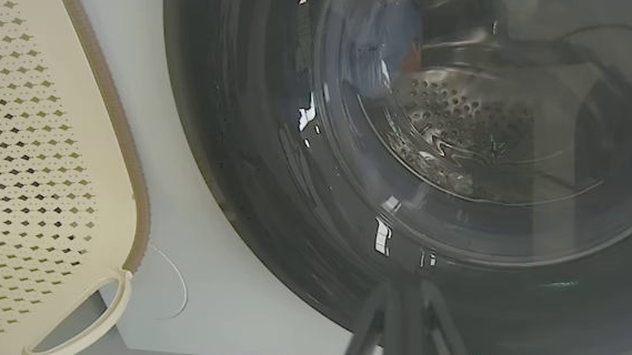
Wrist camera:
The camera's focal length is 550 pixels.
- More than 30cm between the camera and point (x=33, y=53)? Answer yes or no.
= Yes.
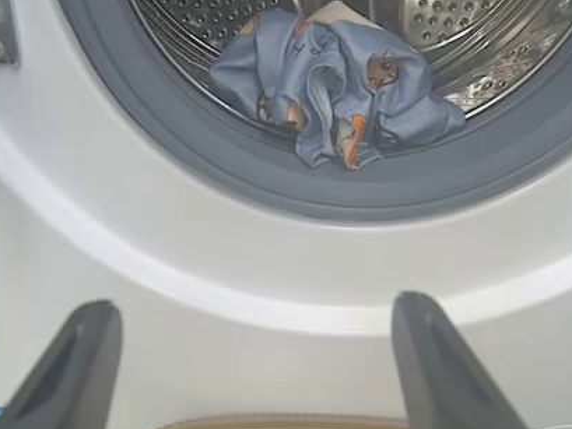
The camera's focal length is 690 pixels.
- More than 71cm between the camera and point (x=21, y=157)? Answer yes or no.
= No.
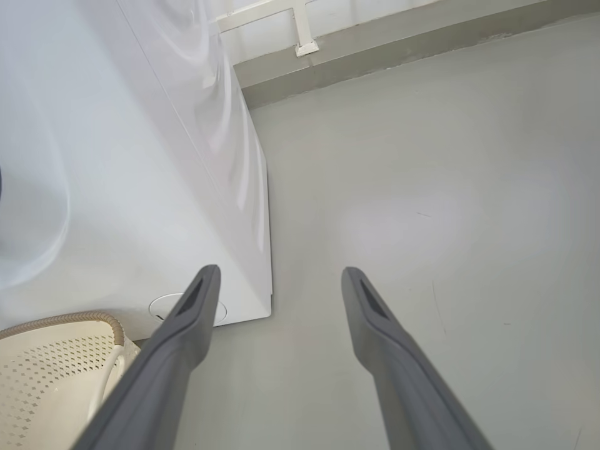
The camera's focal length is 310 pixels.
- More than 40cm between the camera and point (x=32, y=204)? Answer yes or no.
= No.
